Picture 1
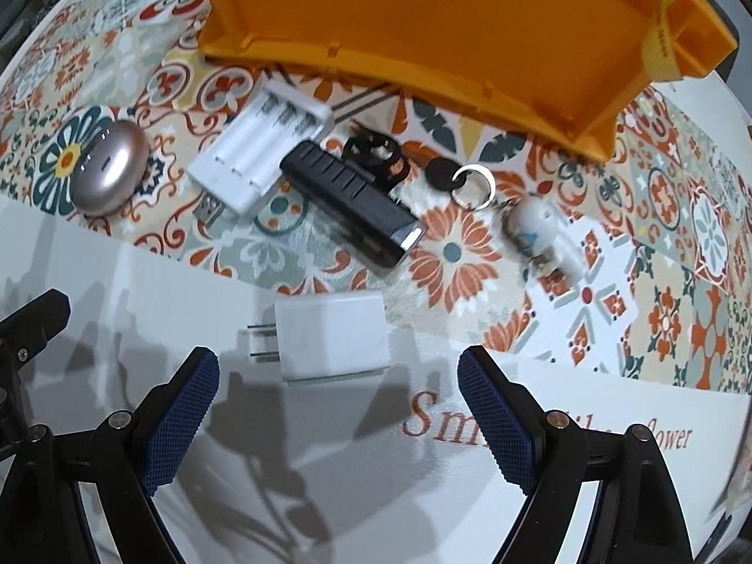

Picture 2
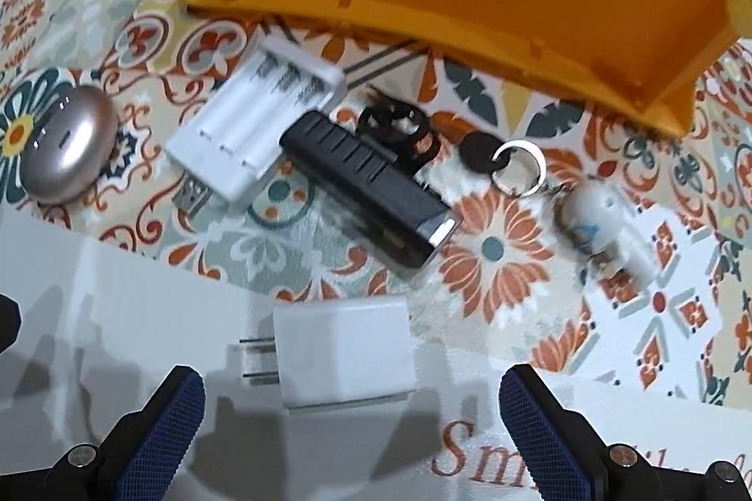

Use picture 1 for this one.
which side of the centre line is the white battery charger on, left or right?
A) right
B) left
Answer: B
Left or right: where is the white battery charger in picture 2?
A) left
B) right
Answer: A
